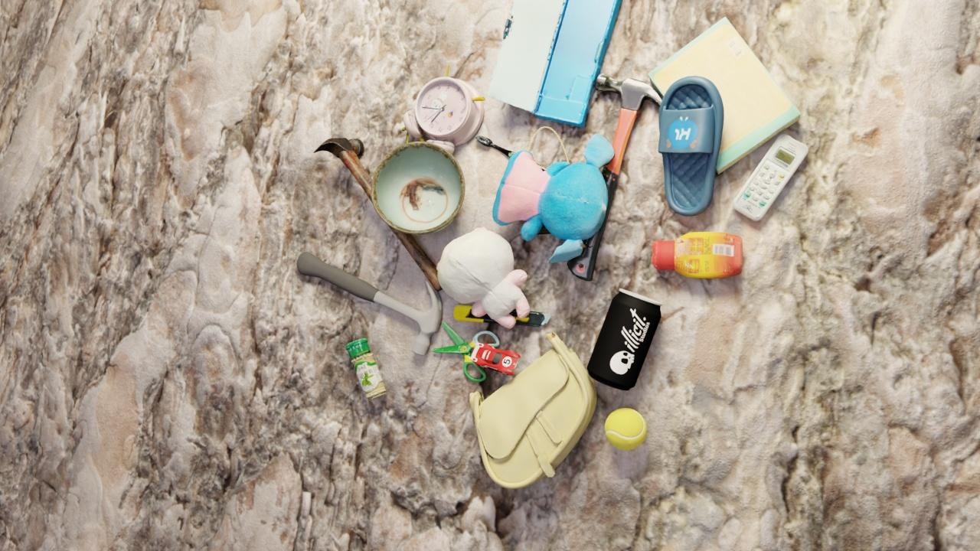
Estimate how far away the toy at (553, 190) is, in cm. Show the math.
Edges: (495, 222), (610, 143)
True size across the line of sight: about 22.1 cm
Size in pixels = sqrt((610 - 495)^2 + (222 - 143)^2) = 140 px
Focal length: about 700 px
Distance from the camera = focal length * true size / size in pixels = 700 * 22.1 / 140 = 110.5 cm
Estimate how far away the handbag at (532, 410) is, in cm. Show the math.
Edges: (481, 458), (589, 375)
True size across the line of sight: about 22.3 cm
Size in pixels = sqrt((589 - 481)^2 + (458 - 375)^2) = 136 px
Distance from the camera = focal length * true size / size in pixels = 700 * 22.3 / 136 = 114.8 cm
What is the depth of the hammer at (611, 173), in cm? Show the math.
Edges: (622, 80), (591, 280)
True size across the line of sight: about 33.1 cm
Size in pixels = sqrt((622 - 591)^2 + (280 - 80)^2) = 202 px
Distance from the camera = focal length * true size / size in pixels = 700 * 33.1 / 202 = 114.7 cm
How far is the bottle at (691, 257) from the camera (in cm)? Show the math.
Edges: (651, 254), (743, 254)
True size across the line of sight: about 14.1 cm
Size in pixels = 743 - 651 = 92 px
Distance from the camera = focal length * true size / size in pixels = 700 * 14.1 / 92 = 107.3 cm
